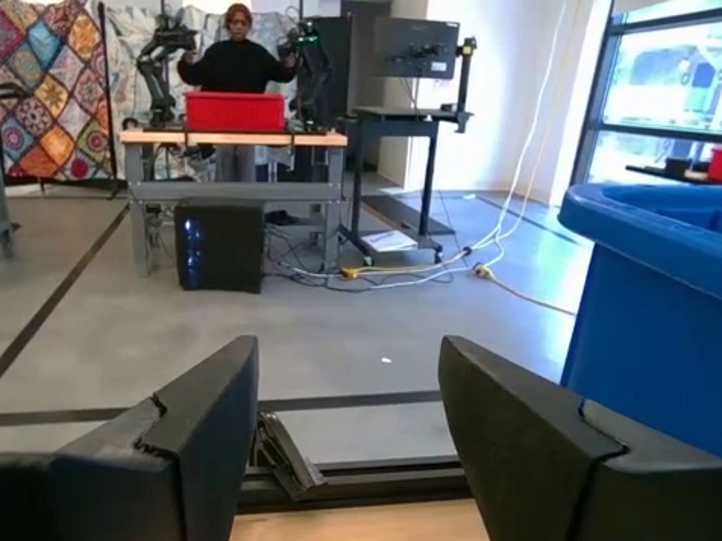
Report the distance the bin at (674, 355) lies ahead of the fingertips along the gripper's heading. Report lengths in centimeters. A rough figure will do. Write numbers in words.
six centimetres
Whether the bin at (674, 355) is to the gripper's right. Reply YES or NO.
YES
